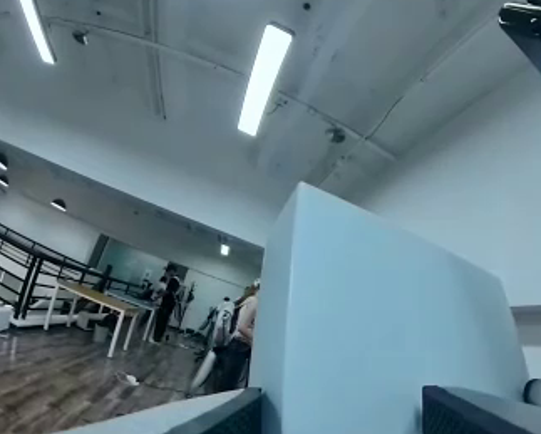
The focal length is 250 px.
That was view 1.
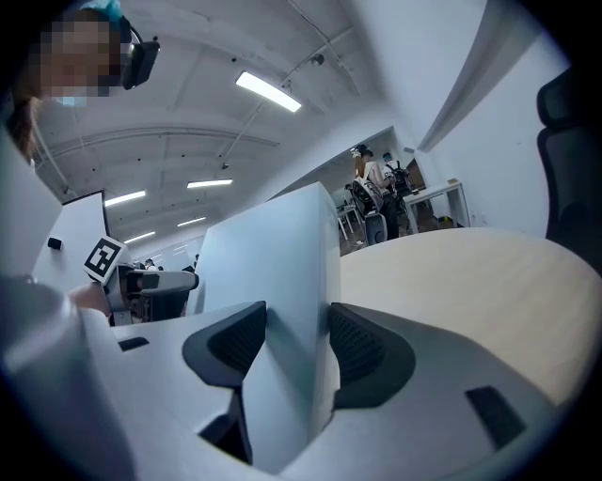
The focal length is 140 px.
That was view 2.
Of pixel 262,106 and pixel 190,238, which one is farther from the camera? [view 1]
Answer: pixel 190,238
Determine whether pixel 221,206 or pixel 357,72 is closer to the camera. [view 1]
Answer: pixel 357,72
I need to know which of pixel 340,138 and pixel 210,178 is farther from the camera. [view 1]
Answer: pixel 210,178
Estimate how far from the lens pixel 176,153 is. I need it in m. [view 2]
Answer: 2.45 m
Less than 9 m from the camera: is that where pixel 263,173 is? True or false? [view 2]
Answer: true
